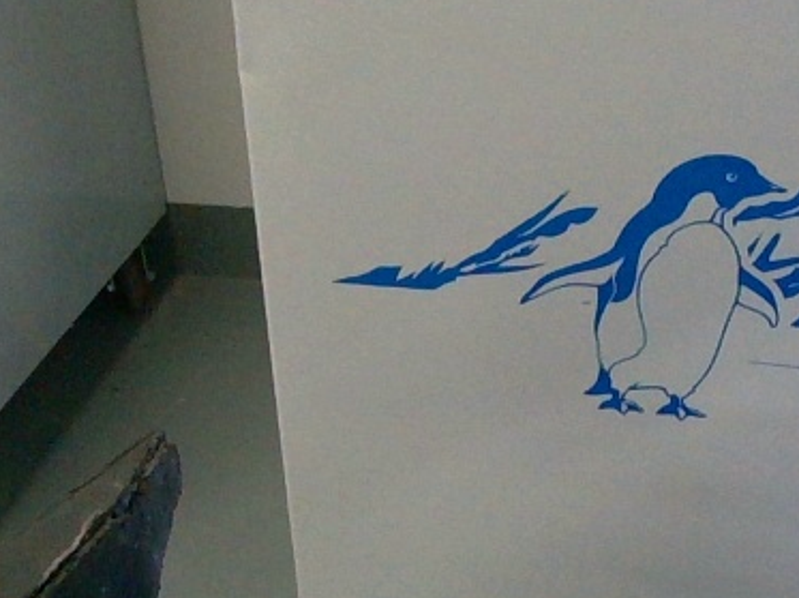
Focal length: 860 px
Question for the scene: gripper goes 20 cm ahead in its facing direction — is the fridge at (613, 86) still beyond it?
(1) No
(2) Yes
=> (2)
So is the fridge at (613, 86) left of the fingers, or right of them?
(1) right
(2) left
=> (1)
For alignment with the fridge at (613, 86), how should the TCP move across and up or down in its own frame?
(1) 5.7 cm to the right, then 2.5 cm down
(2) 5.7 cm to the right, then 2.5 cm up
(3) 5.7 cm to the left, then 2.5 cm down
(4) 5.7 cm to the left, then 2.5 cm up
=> (1)
